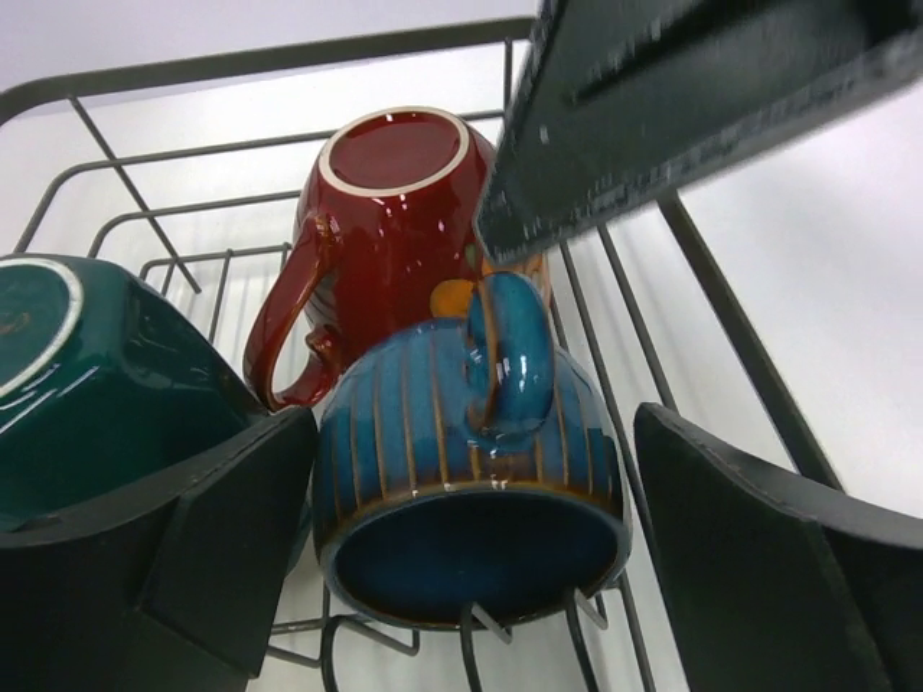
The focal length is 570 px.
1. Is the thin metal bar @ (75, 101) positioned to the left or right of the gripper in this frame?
left
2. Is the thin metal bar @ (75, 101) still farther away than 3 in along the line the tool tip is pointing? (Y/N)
Y
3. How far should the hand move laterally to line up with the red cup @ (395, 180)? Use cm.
left by 2.7 cm
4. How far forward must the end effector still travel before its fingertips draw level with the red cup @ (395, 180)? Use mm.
90 mm
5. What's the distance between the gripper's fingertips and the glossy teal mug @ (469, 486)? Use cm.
3.3 cm
